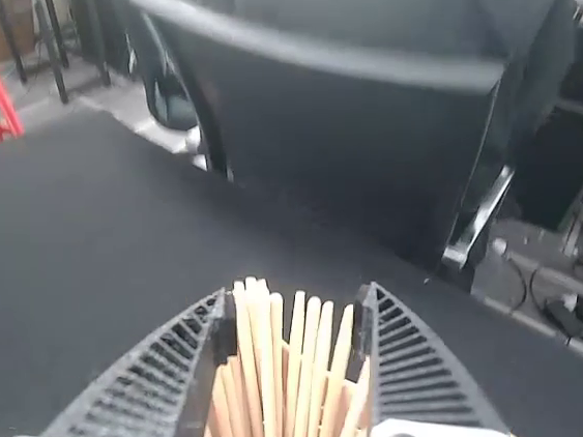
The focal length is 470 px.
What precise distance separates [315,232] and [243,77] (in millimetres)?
164

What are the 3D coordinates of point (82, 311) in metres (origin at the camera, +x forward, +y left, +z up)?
(0.386, 0.175, -0.077)

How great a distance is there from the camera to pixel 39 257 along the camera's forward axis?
422 millimetres

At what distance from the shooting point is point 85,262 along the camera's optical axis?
1.381 feet

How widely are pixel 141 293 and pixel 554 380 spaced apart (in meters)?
0.343

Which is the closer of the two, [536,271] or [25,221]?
[25,221]

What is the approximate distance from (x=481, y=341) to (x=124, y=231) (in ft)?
1.101

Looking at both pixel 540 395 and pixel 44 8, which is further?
pixel 44 8

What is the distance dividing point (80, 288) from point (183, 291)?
0.293 ft

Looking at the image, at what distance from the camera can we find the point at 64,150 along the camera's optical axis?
0.530 meters

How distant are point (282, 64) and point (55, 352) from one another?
0.287 metres

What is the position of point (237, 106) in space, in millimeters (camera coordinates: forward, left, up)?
(441, 51, 106)

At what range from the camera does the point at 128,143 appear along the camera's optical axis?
1.799 ft

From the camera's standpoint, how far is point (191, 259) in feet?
1.422

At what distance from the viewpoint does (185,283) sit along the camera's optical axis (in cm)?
41.4

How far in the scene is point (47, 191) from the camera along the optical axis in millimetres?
482

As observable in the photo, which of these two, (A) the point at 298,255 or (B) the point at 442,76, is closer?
(B) the point at 442,76

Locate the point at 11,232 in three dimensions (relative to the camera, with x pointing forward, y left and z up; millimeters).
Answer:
(439, 266, -13)

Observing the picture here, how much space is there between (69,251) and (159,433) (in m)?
0.394

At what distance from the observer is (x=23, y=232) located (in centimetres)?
44.0

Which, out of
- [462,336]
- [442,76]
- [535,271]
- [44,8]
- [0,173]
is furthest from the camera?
[535,271]

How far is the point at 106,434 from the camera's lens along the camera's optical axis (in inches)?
3.05

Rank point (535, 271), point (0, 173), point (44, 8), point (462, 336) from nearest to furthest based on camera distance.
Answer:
point (462, 336), point (0, 173), point (44, 8), point (535, 271)
